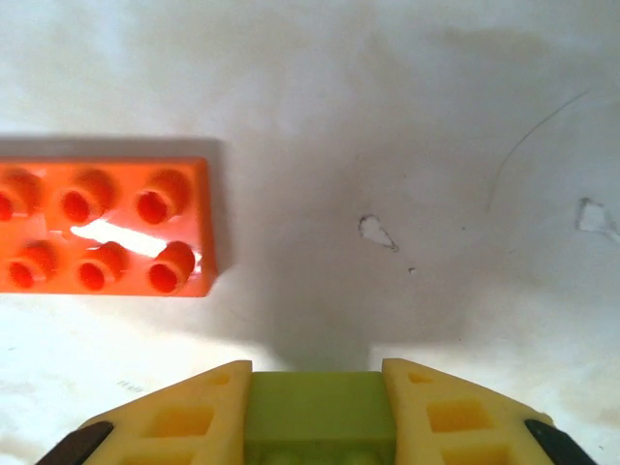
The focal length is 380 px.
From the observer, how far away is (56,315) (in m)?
0.104

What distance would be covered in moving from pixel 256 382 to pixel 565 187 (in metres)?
0.083

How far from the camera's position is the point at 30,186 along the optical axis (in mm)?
80

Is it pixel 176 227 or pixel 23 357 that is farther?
pixel 23 357

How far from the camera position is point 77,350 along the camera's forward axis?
0.354ft

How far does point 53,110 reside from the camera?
3.31 inches

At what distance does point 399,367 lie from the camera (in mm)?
84

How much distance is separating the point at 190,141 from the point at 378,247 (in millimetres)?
51

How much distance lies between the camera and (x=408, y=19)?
0.076 metres

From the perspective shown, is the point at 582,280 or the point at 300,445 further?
the point at 582,280

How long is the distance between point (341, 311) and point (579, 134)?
6.8 cm

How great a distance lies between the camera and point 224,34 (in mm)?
78

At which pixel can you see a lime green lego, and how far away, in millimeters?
(318, 412), 79 millimeters

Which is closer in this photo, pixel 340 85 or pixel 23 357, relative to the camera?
pixel 340 85

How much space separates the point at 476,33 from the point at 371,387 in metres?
0.074

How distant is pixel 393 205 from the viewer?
3.53 inches

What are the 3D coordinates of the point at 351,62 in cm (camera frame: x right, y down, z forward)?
(0.9, -3.6, 7.9)

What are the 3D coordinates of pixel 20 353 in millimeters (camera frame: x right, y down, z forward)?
(-84, 34, 109)
